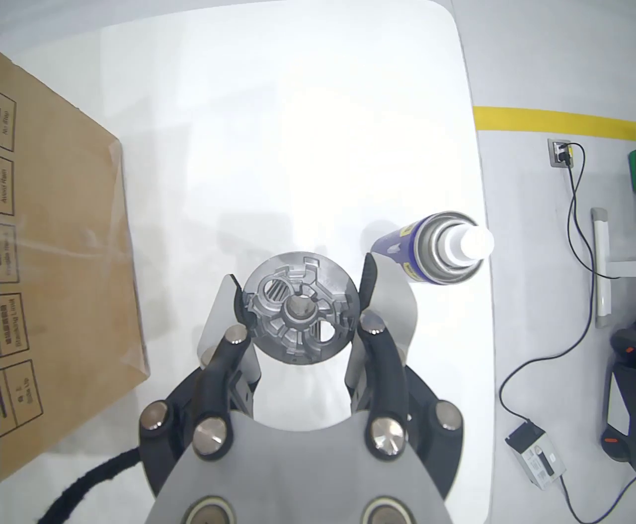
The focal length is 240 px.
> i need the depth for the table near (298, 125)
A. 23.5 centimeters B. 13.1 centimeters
A. 23.5 centimeters
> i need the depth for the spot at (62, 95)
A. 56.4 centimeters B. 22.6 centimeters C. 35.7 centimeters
B. 22.6 centimeters
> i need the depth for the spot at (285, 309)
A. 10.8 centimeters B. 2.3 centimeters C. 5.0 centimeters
A. 10.8 centimeters
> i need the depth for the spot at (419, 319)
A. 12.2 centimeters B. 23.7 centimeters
B. 23.7 centimeters
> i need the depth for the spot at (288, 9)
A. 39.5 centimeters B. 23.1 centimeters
B. 23.1 centimeters
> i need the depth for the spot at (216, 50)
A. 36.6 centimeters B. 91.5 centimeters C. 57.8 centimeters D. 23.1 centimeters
D. 23.1 centimeters
